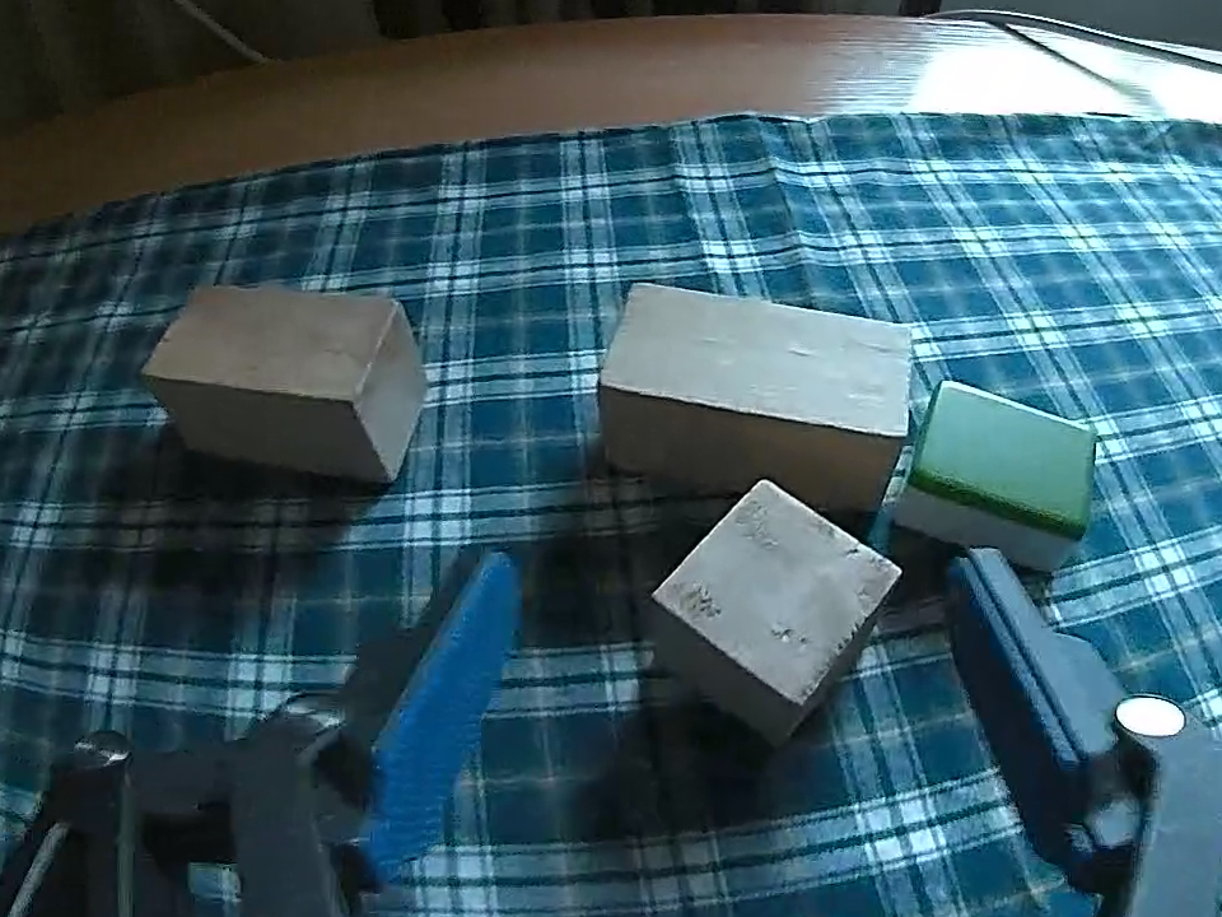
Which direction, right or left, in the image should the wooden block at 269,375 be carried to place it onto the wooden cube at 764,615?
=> right
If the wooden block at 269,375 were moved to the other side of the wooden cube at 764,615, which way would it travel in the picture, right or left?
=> right
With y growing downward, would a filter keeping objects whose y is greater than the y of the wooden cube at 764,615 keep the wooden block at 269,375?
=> no
